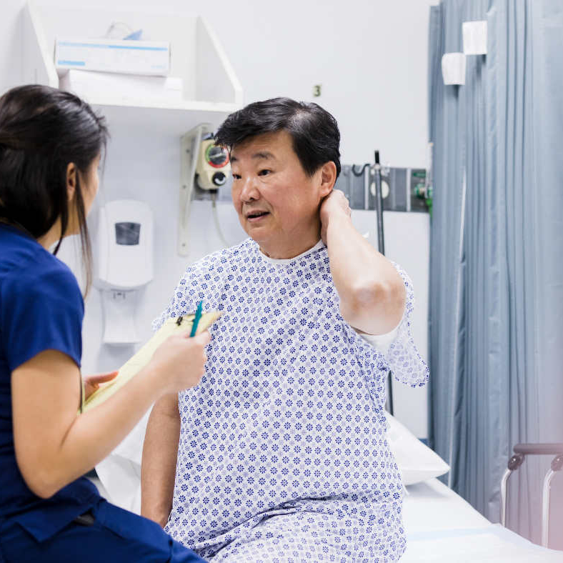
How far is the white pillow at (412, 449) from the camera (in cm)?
207.4
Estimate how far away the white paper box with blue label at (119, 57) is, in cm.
206.1
